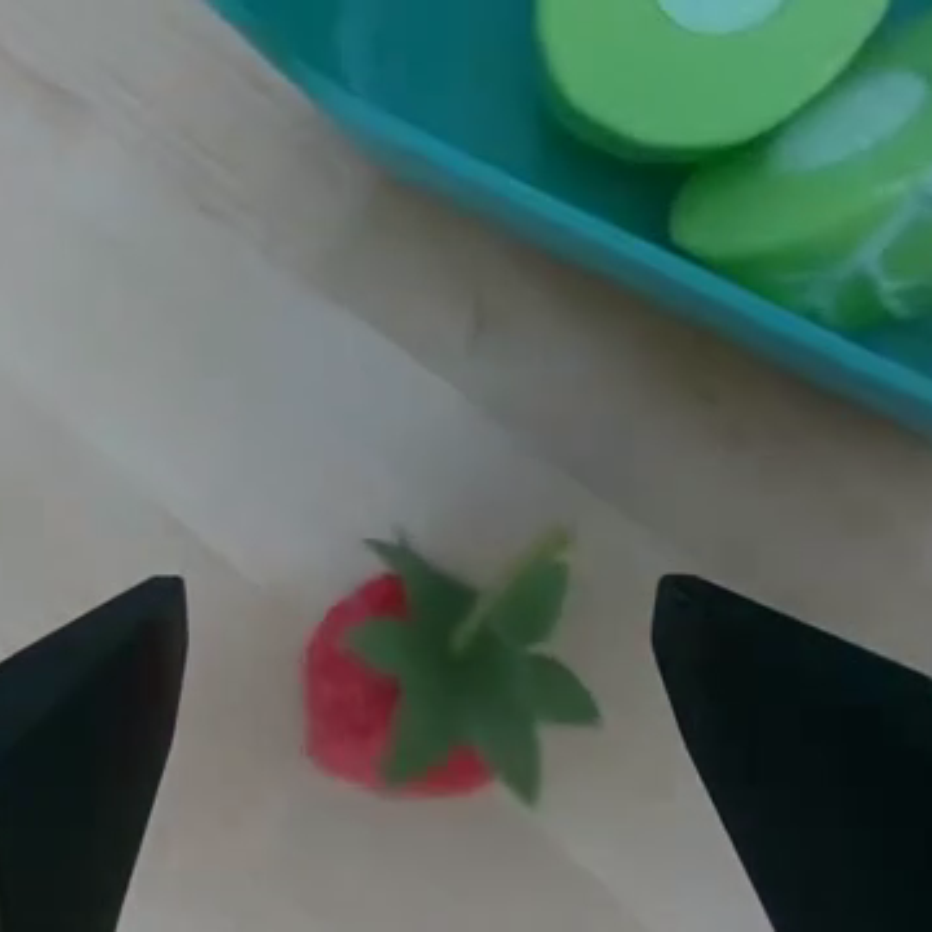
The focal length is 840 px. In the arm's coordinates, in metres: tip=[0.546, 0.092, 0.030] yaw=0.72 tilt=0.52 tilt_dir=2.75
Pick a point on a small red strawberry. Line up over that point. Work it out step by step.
Small red strawberry: at (433, 687)
Where the gripper would land: (428, 621)
Offset right in the image ≈ 0.001 m
Offset up in the image ≈ -0.008 m
Image right, in the arm's axes = (cos(yaw), sin(yaw)) = (cos(0.72), sin(0.72)) = (0.752, 0.659)
Image up, in the arm's axes = (-sin(yaw), cos(yaw)) = (-0.659, 0.752)
Move = offset right × image right + offset up × image up = 0.001 × (0.752, 0.659) + (-0.008) × (-0.659, 0.752) = (0.006, -0.005) m
Target = tip + move = (0.546, 0.092) + (0.006, -0.005) = (0.552, 0.087) m
Length of the move = √(0.006² + (-0.005)²) = 0.008 m
Already lined up (within 0.02 m)? 0.008 < 0.02, so yes
